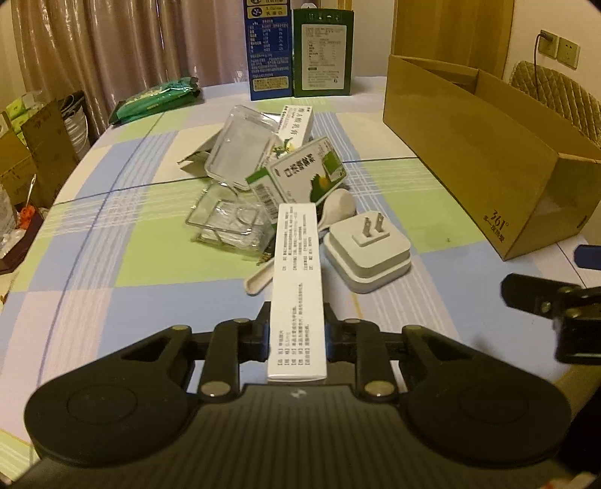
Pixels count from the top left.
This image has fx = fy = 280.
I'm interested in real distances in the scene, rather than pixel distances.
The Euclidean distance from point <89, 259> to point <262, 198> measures 21.4 centimeters.
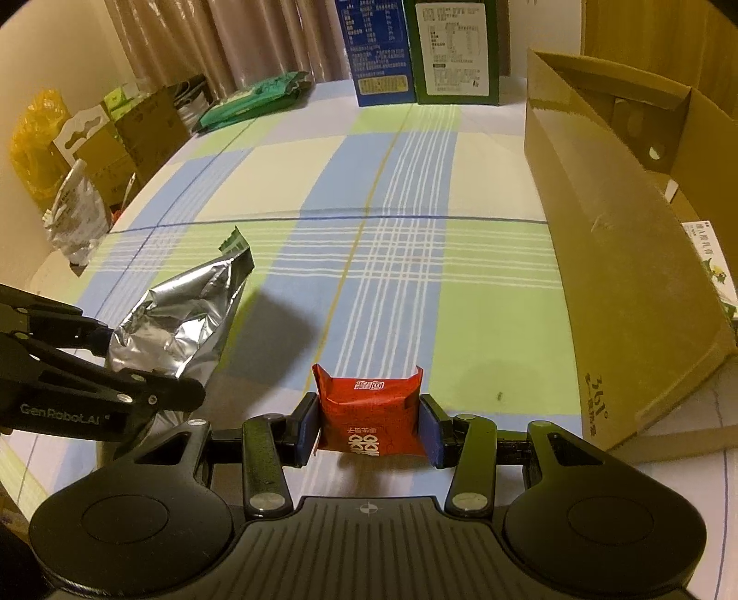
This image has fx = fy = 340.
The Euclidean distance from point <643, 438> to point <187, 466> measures 16.0 centimeters.
